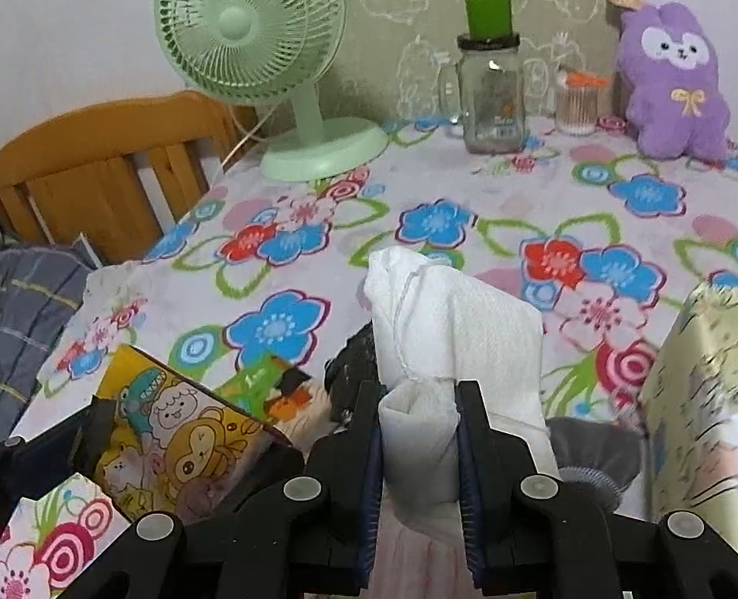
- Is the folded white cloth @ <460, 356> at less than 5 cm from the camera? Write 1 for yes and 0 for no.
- 0
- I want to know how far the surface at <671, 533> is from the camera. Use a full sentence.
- Relative to the camera, the surface at <671, 533> sits at a depth of 6.0 cm.
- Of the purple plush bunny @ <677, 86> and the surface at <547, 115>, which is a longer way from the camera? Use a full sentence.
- For the purple plush bunny @ <677, 86> versus the surface at <547, 115>, the deeper object is the surface at <547, 115>.
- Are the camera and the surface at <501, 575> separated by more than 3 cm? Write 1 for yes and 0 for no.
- 1
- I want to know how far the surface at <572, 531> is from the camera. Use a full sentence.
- Relative to the camera, the surface at <572, 531> sits at a depth of 6.5 cm.
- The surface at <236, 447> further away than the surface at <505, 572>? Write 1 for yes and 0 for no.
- 1
